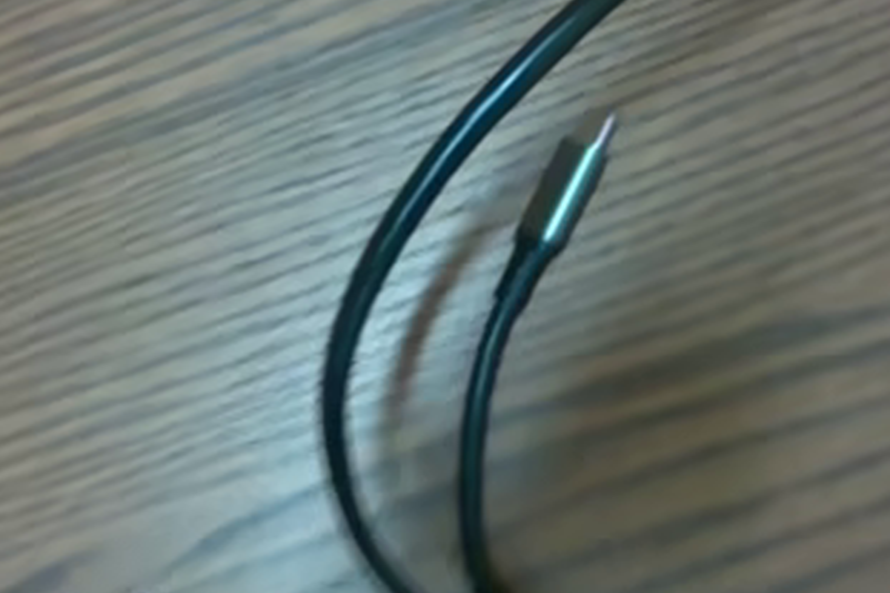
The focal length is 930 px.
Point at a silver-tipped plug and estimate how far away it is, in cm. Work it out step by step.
Location: (576, 167)
Edge pixels: (535, 245), (606, 111)
Apparent size = sqrt((606 - 535)^2 + (245 - 111)^2) = 152 px
True size: about 3.1 cm
Depth = focal length * true size / apparent size = 930 * 3.1 / 152 = 19.0 cm
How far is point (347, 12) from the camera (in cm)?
19.6
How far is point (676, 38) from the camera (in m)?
0.186
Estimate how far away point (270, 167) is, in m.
0.198
